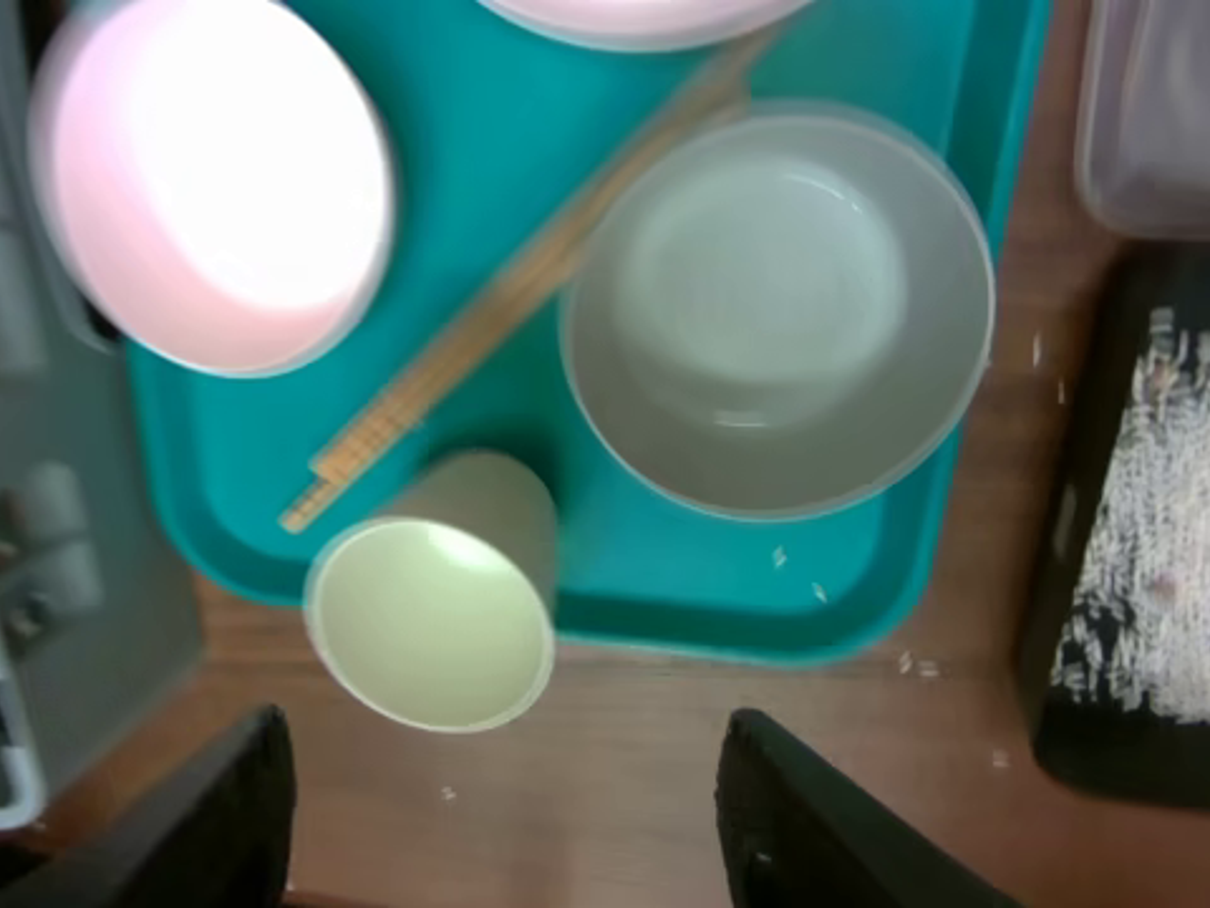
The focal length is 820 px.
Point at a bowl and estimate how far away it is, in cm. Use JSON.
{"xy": [775, 324], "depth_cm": 27.9}
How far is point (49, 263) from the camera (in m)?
0.290
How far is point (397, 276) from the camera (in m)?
0.304
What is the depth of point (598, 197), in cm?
27.7
